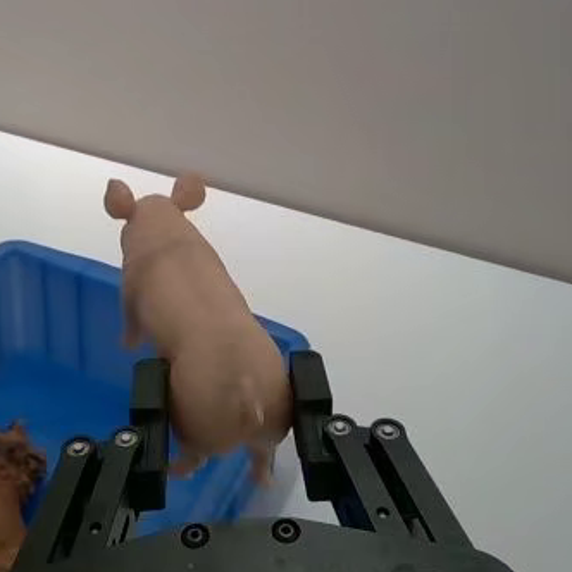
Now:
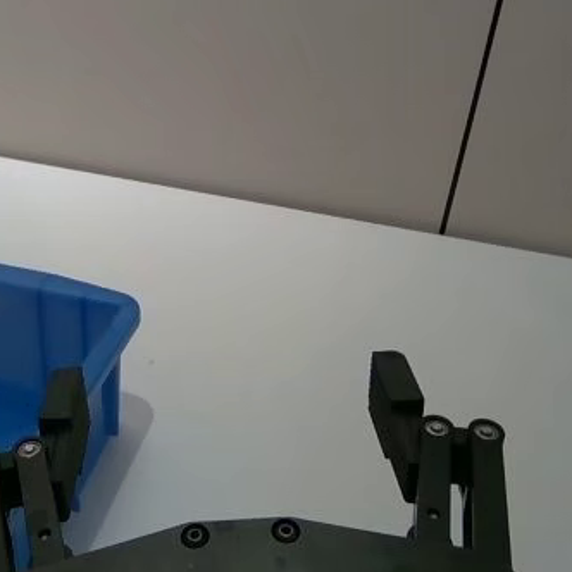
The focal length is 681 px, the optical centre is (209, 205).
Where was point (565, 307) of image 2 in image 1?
out of view
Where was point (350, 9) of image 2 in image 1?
[531, 49]
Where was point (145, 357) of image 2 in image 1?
hidden
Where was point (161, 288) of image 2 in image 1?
[309, 322]
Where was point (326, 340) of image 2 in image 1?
[486, 398]
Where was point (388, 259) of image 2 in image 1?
[552, 316]
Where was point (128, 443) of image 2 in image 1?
[279, 482]
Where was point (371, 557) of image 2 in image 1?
on the gripper
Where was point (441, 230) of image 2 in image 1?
out of view
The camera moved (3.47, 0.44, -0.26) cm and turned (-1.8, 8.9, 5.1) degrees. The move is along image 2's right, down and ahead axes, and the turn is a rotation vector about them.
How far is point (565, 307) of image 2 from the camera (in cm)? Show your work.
Match in image 1: out of view, so can't triangulate
Depth by eye ≈ 45.7 cm
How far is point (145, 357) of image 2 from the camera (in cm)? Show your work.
Match in image 1: hidden, so can't triangulate
Depth by eye ≈ 39.8 cm
